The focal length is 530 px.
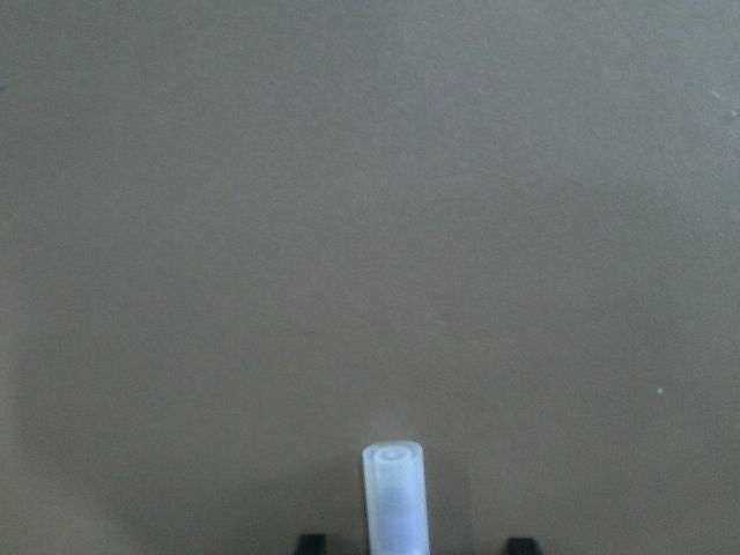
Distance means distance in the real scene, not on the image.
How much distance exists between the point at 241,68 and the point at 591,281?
0.11 m

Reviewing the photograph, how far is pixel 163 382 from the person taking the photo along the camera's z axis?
14.3 centimetres

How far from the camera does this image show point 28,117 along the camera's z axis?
0.447 ft

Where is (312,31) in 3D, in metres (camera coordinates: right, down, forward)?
(-0.015, -0.063, 0.137)

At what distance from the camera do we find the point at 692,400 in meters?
0.15

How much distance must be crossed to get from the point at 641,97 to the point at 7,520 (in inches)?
8.07

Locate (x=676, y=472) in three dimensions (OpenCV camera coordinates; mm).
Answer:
(86, 55, 149)

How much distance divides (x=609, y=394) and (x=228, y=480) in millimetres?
107

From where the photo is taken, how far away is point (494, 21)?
0.453 ft

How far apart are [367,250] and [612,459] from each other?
0.09 metres

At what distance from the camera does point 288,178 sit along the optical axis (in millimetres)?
140

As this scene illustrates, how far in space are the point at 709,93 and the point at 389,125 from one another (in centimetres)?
8.6

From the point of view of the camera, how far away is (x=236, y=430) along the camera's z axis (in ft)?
0.47

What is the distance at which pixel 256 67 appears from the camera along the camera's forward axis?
137 mm

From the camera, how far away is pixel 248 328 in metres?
0.14

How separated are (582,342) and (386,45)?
95 millimetres

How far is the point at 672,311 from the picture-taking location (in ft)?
0.48

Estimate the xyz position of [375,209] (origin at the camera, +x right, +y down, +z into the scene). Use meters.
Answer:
(0.001, -0.017, 0.141)
